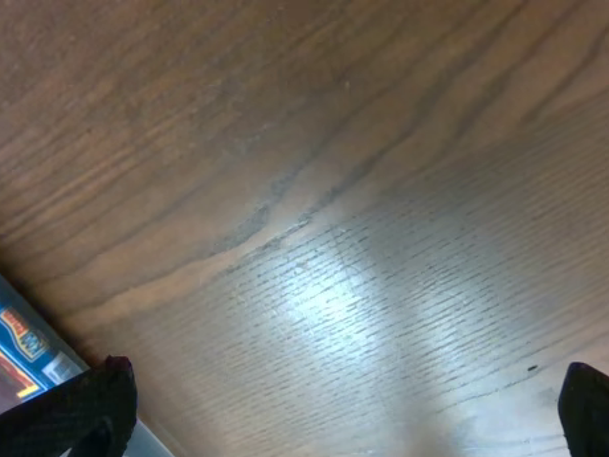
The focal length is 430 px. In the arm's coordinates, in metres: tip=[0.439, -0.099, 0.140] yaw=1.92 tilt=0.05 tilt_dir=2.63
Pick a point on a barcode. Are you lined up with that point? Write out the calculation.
Barcode: pixel (61, 370)
Where the gripper would land: (338, 193)
Gap right in the image: about -0.169 m
Gap up in the image: about -0.108 m
Image right, in the arm's axes = (cos(yaw), sin(yaw)) = (cos(1.92), sin(1.92)) = (-0.342, 0.940)
Image up, in the arm's axes = (-sin(yaw), cos(yaw)) = (-0.940, -0.342)
Move = gap right * image right + gap up * image up = -0.169 * (-0.342, 0.940) + (-0.108) * (-0.940, -0.342) = (0.159, -0.122) m
New position = tip + move = (0.439, -0.099) + (0.159, -0.122) = (0.598, -0.221) m
Distance to move = sqrt(0.159^2 + (-0.122)^2) = 0.200 m
Lined up (within 0.02 m)? 0.200 >= 0.02, so no
